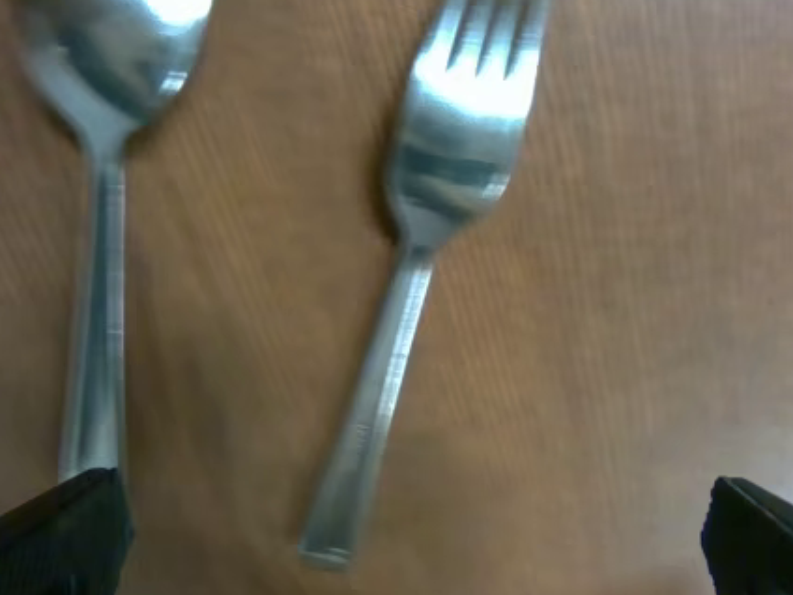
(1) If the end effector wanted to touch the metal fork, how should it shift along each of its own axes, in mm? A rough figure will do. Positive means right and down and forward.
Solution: +13, -50, +80
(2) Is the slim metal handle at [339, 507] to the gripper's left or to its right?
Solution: left
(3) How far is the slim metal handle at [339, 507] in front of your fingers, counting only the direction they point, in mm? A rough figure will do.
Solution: 74
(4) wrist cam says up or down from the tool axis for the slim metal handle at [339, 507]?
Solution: down
